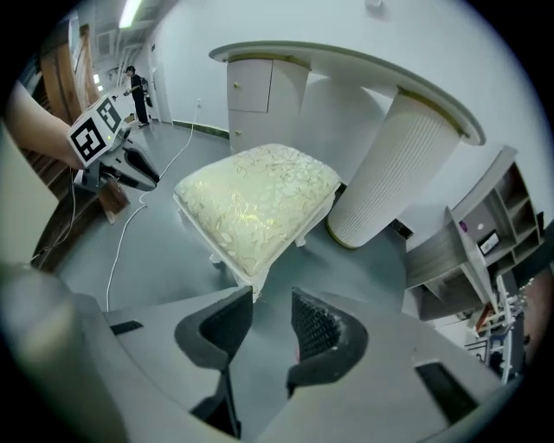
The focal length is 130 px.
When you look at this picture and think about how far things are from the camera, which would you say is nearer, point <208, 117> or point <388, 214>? Point <388, 214>
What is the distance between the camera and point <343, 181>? 921 mm
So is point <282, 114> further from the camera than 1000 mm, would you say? No
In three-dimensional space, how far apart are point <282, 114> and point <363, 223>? 618 mm
